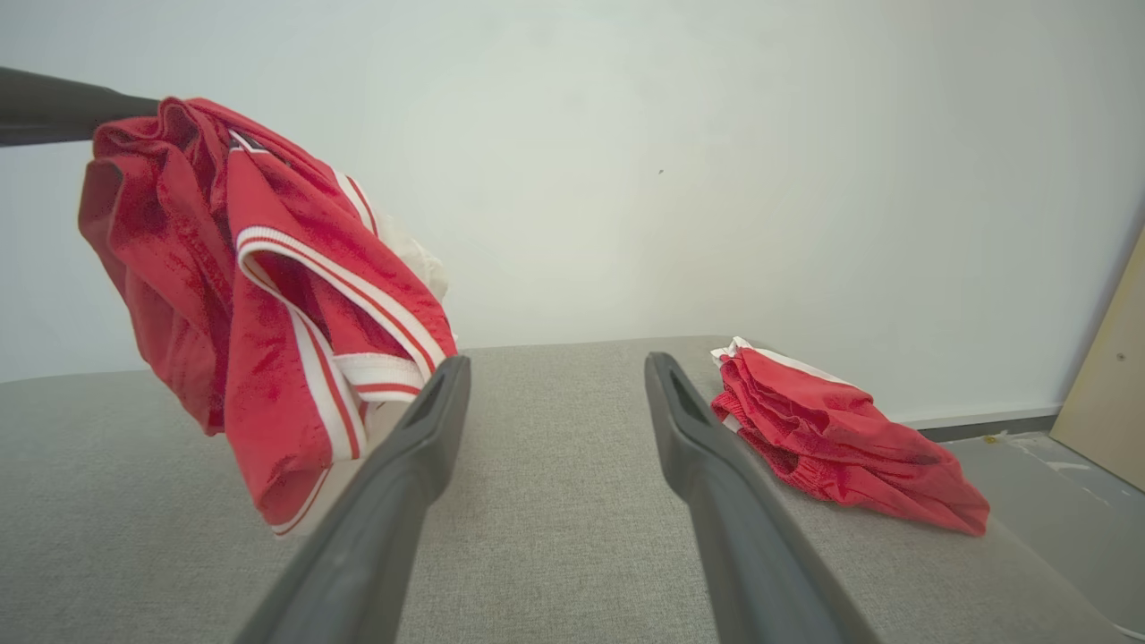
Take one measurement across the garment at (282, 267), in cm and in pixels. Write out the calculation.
True size: about 13.0 cm
Edges: (151, 367), (367, 204)
Size in the image = sqrt((367 - 151)^2 + (367 - 204)^2) = 271 px
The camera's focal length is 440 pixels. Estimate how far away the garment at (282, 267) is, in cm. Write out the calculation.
Distance = focal length * true size / size in the image = 440 * 13.0 / 271 = 21.1 cm
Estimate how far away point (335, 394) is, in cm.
20.0
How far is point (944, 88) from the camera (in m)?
0.607
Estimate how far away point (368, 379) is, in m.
0.192
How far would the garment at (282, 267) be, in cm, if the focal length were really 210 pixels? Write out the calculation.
Distance = focal length * true size / size in the image = 210 * 13.0 / 271 = 10.1 cm
